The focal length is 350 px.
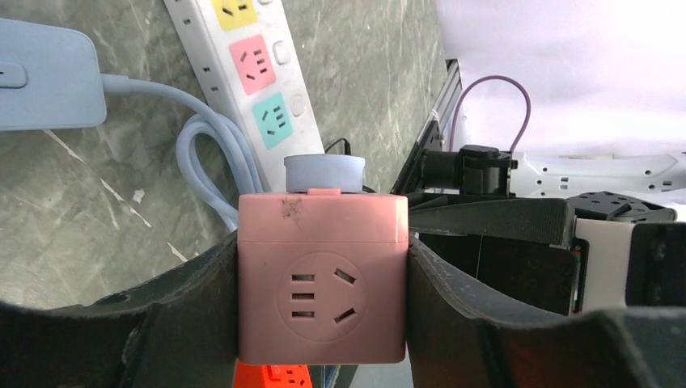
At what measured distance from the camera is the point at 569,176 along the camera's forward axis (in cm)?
46.0

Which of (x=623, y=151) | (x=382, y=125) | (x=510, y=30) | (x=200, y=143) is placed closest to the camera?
(x=200, y=143)

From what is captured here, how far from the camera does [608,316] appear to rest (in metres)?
0.037

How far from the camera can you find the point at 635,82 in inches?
24.32

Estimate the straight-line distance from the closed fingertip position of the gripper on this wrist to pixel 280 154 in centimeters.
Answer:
13.9

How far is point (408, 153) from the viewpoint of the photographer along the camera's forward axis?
1.848 feet

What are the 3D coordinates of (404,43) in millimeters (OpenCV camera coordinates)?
(93, -227, 515)

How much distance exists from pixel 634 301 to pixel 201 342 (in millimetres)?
185

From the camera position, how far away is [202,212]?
25.3 centimetres

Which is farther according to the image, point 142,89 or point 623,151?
point 623,151

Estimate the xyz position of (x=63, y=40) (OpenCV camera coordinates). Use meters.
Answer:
(-0.128, -0.072, 0.159)

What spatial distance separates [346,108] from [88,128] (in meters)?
0.263

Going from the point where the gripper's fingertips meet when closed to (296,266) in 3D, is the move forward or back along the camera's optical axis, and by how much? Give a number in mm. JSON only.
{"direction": "back", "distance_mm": 35}

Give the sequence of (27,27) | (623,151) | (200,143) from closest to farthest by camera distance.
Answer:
(27,27), (200,143), (623,151)

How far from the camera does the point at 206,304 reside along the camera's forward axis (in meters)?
0.094

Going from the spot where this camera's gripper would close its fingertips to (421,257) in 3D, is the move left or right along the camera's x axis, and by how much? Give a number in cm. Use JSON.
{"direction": "right", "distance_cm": 3.1}

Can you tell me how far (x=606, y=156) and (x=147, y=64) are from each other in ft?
2.849

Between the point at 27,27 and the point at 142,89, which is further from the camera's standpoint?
the point at 142,89

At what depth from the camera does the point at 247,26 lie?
0.234m

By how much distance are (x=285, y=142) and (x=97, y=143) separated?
0.407 ft

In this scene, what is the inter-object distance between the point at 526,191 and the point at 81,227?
0.504 m

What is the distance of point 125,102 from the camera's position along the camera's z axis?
203mm

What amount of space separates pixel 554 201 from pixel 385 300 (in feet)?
0.357

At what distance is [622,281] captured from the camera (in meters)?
0.164

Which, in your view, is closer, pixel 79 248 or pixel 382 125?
pixel 79 248

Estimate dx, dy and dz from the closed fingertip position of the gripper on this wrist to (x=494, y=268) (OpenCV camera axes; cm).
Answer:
(9.3, 2.4, 4.9)

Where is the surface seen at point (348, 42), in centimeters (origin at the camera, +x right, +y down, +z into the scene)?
(0.7, -17.3, 39.2)
